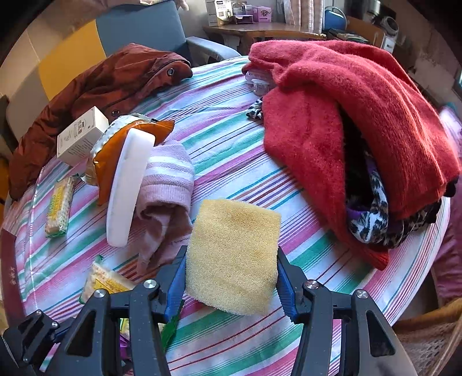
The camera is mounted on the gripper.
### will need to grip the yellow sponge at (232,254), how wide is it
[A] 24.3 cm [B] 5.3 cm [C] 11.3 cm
[B]

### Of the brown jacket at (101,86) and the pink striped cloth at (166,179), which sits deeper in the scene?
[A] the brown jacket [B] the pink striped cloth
[A]

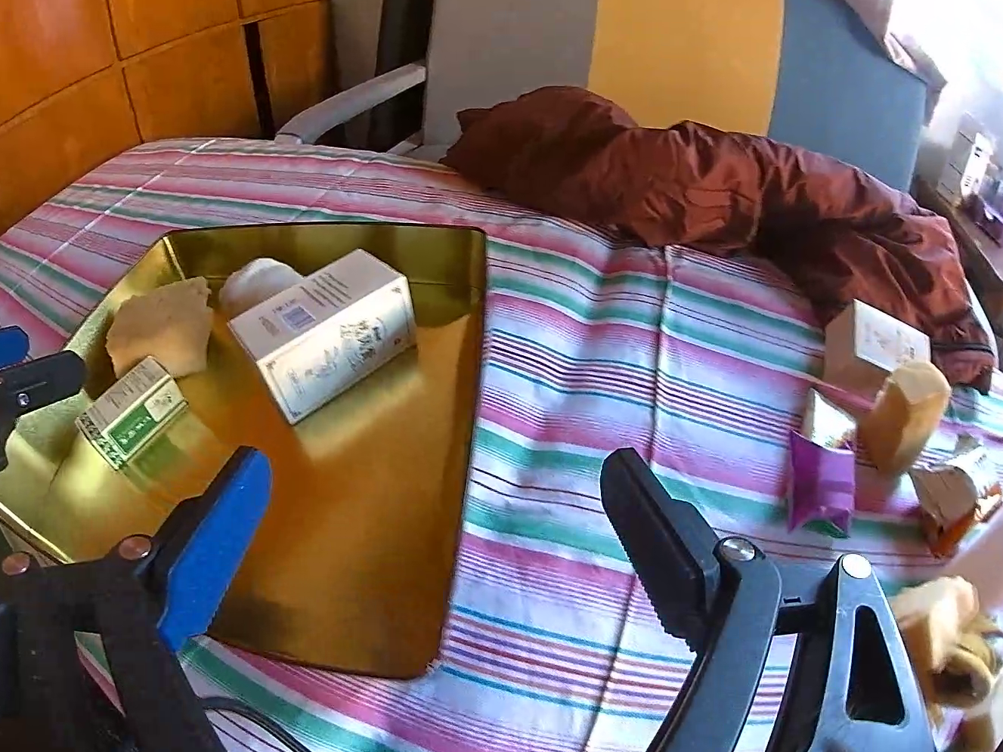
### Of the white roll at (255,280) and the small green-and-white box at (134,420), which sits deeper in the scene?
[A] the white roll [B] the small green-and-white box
[A]

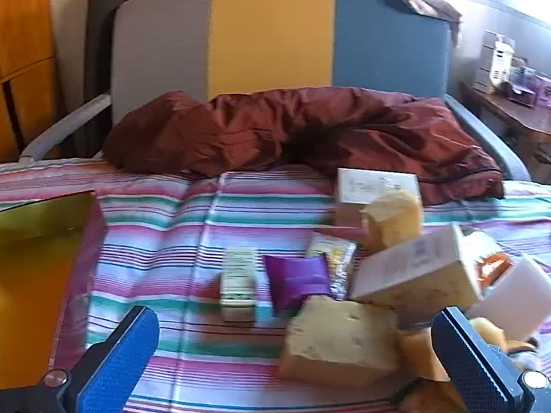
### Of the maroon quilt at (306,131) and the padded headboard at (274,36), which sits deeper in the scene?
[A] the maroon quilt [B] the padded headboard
[B]

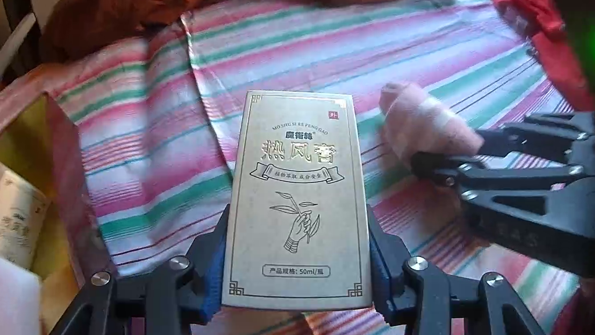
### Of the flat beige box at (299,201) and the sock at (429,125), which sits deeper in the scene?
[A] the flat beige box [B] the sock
[B]

